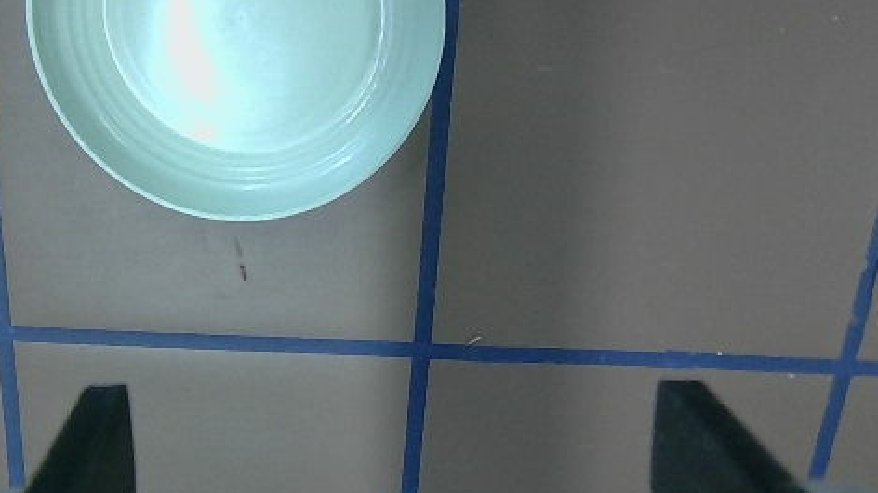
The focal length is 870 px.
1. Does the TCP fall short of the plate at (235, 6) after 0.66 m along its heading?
No.
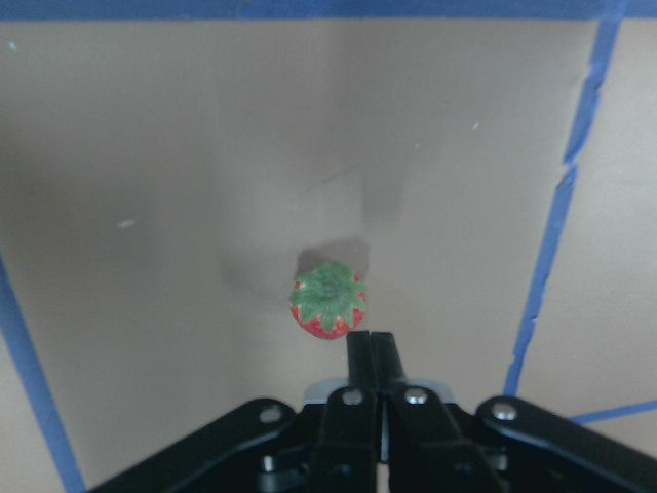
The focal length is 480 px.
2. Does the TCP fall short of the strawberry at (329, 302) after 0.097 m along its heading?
No.
